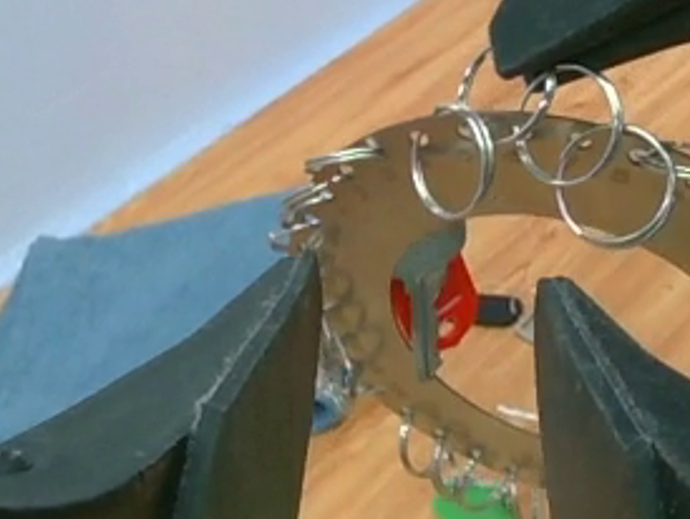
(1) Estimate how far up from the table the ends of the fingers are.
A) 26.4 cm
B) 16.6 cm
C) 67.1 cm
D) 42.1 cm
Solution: A
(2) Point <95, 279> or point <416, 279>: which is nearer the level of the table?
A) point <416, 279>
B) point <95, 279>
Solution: B
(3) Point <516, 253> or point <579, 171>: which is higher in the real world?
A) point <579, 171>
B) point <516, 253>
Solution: A
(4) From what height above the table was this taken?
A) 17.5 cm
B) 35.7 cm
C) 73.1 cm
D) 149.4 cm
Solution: B
